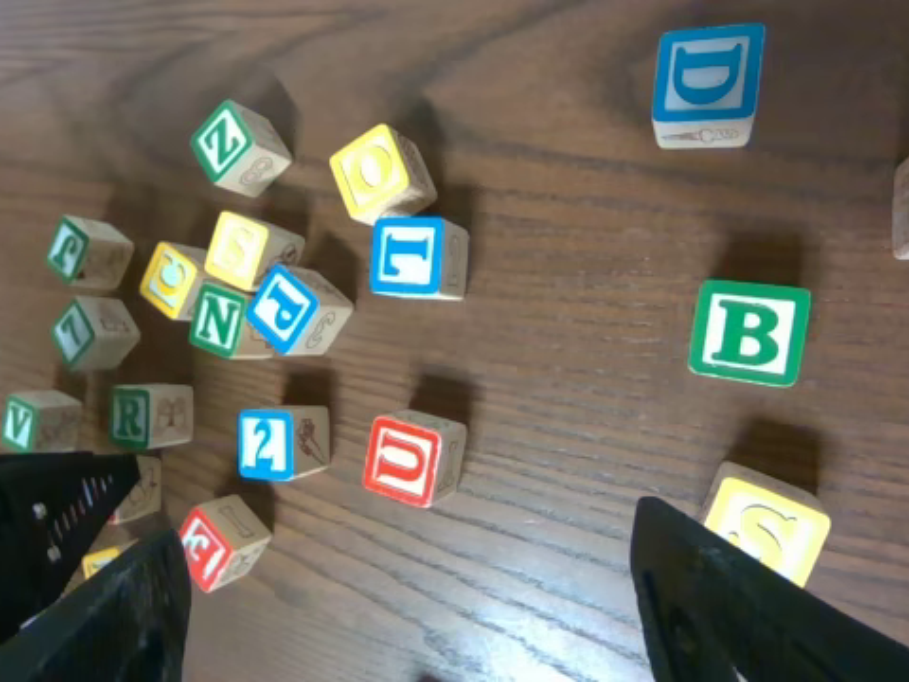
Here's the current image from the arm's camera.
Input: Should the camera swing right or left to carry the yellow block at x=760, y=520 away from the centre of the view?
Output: Left.
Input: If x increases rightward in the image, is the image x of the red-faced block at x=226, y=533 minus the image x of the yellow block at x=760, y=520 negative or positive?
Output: Negative.
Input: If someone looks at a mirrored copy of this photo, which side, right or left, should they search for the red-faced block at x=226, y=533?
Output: Right.
